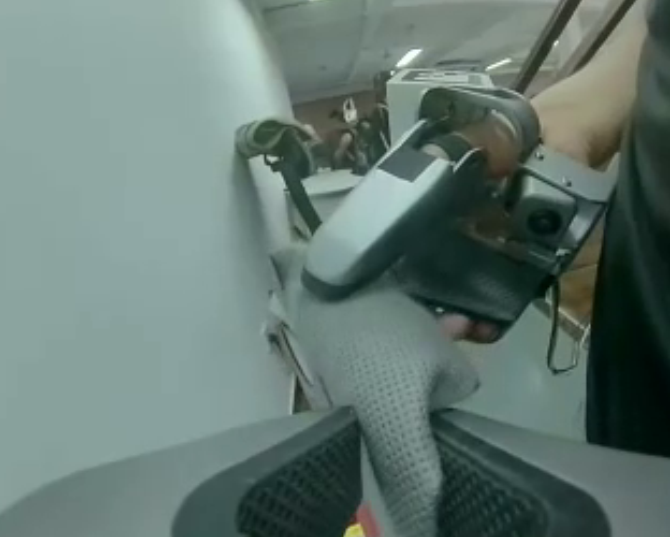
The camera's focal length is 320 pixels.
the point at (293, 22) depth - 112 inches
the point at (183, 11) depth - 40 inches
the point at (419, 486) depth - 3 inches
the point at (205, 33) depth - 49 inches
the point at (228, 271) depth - 45 inches
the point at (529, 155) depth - 6 inches
